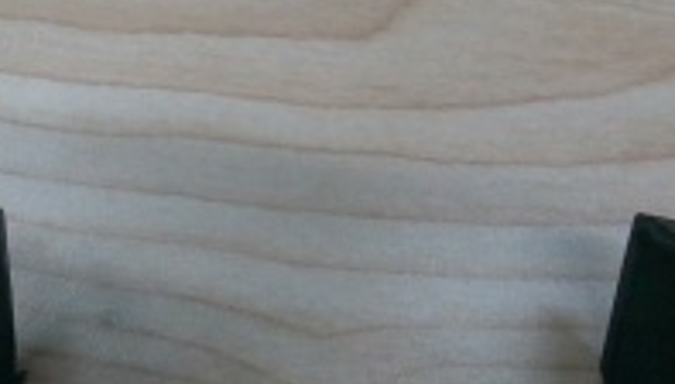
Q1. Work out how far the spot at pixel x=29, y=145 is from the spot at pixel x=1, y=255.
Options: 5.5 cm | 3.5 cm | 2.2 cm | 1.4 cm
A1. 3.5 cm

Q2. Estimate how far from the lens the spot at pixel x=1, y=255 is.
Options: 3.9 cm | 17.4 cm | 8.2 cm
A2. 8.2 cm

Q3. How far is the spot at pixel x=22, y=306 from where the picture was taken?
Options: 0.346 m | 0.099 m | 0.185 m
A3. 0.099 m

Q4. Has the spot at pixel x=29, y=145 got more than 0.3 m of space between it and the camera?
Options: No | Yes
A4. No

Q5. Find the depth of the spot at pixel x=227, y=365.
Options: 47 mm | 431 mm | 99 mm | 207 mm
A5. 99 mm

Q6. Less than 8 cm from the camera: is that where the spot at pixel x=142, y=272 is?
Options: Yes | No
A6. No

